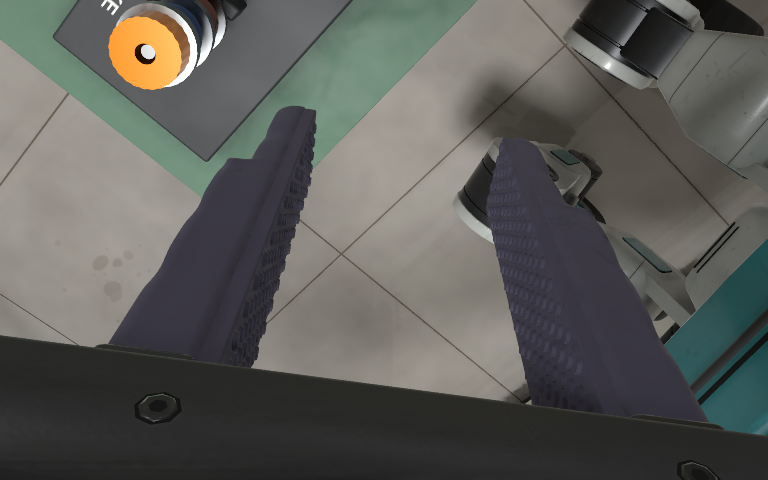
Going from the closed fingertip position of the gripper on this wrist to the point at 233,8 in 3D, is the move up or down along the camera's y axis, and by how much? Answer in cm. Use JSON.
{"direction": "up", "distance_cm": 9.7}

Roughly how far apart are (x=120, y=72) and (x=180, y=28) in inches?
1.24

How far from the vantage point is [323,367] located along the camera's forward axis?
1.583m

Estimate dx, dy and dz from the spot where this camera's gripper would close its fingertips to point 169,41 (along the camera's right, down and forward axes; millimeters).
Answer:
(-95, -58, 76)

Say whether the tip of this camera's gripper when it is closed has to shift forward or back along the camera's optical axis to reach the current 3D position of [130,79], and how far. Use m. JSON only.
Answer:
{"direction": "forward", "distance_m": 0.083}

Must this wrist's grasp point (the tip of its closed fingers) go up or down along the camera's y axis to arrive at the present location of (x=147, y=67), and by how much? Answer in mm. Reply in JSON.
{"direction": "up", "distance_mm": 48}

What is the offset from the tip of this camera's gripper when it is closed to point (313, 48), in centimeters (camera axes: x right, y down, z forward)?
(-4.8, -8.9, 19.8)

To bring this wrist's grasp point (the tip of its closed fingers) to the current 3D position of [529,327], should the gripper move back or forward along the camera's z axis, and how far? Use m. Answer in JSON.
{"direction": "back", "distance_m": 0.063}

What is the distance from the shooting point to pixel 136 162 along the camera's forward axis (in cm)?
134.9

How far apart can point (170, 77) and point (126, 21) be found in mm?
27

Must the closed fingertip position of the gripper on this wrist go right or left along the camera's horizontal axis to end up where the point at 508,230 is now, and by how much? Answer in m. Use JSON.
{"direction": "right", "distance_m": 0.026}

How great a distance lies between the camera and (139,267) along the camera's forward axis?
4.802 feet

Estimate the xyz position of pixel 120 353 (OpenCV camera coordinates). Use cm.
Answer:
(-3.0, 1.3, 7.9)

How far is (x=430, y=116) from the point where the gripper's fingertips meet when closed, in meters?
1.109

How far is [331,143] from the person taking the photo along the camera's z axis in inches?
17.06

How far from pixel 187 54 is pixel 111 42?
30 millimetres

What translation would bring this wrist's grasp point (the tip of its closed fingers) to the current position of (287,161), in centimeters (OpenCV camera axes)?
(-2.9, 0.5, -4.4)

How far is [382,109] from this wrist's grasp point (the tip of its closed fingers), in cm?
110.4

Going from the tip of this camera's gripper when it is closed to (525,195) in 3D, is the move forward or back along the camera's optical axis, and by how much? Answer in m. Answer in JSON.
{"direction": "back", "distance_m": 0.041}

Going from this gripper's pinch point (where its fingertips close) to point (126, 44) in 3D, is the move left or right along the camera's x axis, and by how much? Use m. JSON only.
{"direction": "left", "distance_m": 0.113}
